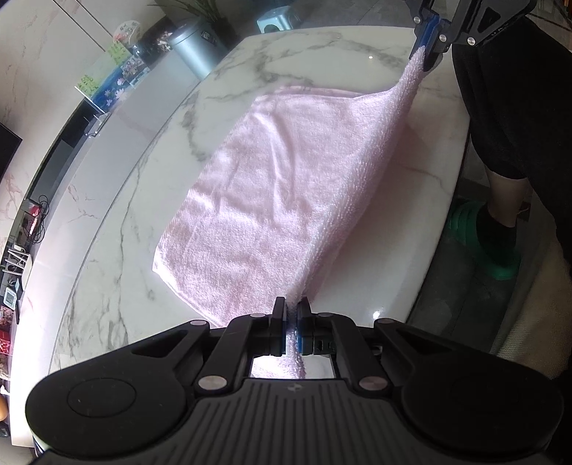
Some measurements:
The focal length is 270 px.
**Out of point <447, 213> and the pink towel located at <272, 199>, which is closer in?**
point <447, 213>

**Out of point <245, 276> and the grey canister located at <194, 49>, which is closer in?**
point <245, 276>

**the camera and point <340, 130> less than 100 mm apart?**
no

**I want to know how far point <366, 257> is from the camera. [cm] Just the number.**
23.5

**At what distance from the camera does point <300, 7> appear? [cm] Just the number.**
145.7

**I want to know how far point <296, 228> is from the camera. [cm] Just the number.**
25.1

